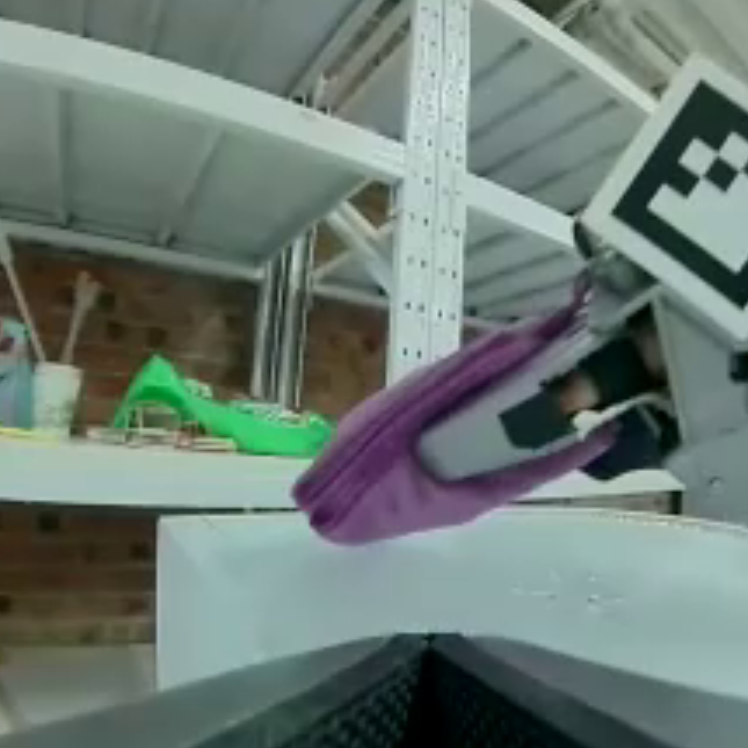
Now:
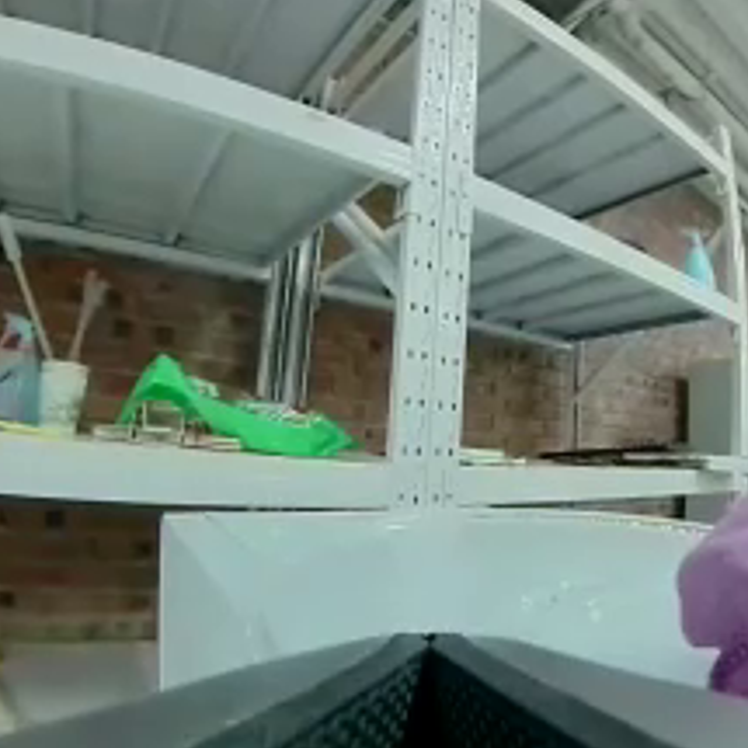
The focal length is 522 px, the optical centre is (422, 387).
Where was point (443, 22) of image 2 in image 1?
[434, 19]
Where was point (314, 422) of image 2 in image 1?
[310, 422]
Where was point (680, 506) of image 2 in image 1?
[675, 501]
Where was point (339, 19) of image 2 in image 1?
[330, 16]
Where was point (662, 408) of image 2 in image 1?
hidden
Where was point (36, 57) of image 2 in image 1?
[26, 58]
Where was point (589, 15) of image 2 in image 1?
[580, 12]
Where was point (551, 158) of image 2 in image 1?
[544, 154]
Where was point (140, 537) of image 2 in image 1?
[137, 540]
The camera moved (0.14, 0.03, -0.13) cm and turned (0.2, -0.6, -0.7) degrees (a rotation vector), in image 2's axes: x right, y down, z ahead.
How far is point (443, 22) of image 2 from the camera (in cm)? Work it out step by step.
In image 1: (434, 19)
Lens distortion: too large to triangulate
Estimated depth ≈ 72.1 cm
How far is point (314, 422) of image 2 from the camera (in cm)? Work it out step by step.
In image 1: (310, 422)
Lens distortion: small
Corrected for the turn = (310, 422) rotated by (-0.2, 0.6, 0.7) degrees = (315, 422)
Parallax in x = 315 − 314 = 1 px, too small to triangulate
Estimated depth ≈ 66.2 cm
